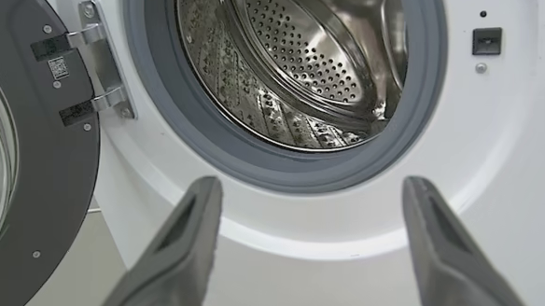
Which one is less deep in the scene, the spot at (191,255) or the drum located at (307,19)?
spot at (191,255)
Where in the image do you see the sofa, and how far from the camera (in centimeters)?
can't see any sofa
